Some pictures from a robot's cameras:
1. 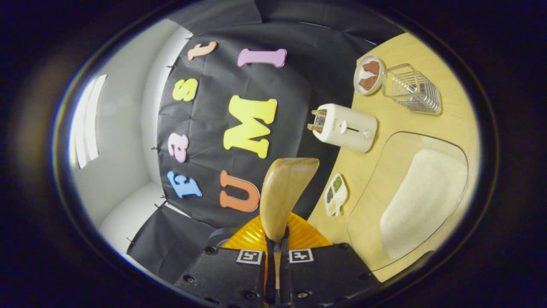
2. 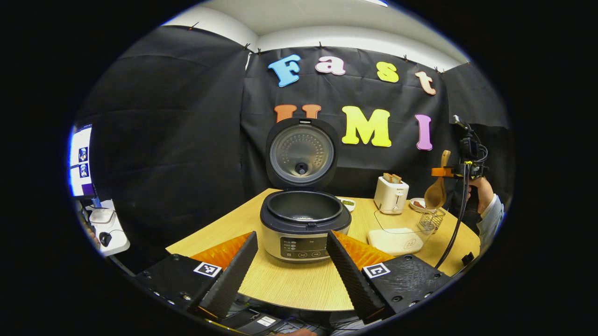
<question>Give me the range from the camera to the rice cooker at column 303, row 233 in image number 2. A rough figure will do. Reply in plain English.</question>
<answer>The rice cooker at column 303, row 233 in image number 2 sits about 10 inches away.</answer>
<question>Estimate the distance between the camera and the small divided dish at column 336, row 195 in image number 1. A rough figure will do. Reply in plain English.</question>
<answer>I'd say 20 inches.</answer>
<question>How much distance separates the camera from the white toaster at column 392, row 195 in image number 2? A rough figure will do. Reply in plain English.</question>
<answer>Approximately 21 inches.</answer>
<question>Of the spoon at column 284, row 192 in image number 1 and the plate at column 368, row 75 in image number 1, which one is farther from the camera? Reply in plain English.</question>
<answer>The farther one is the plate.</answer>
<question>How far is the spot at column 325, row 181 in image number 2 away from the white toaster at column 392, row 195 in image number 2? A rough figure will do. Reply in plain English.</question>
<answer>Roughly 14 inches in a straight line.</answer>
